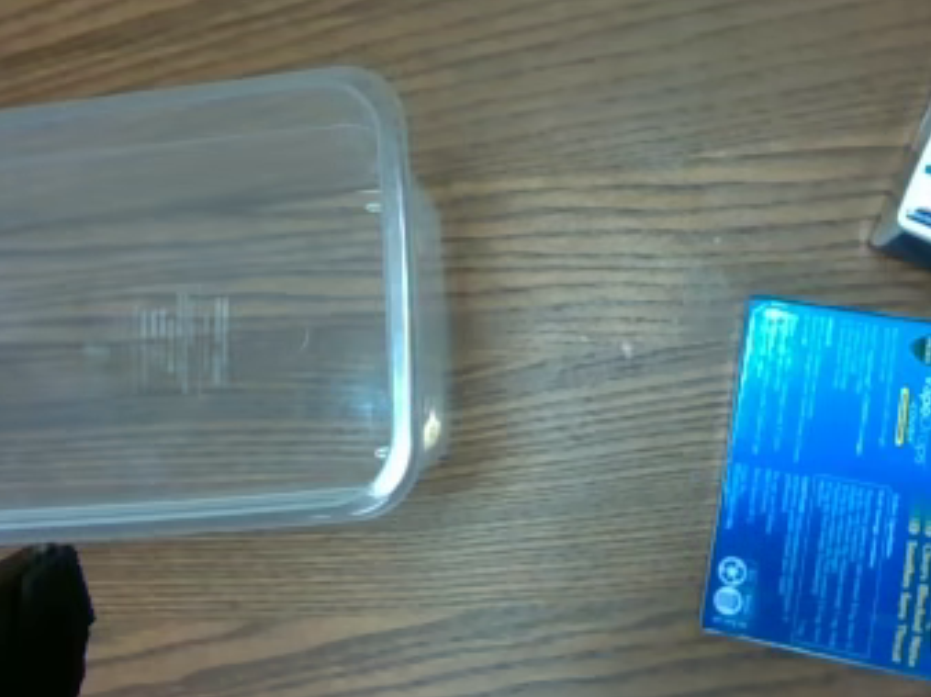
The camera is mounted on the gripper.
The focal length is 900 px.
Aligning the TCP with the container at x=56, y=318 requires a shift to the left.
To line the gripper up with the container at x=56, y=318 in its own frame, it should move 190 millimeters left and 105 millimeters down.
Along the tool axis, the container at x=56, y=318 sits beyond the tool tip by 263 millimeters.
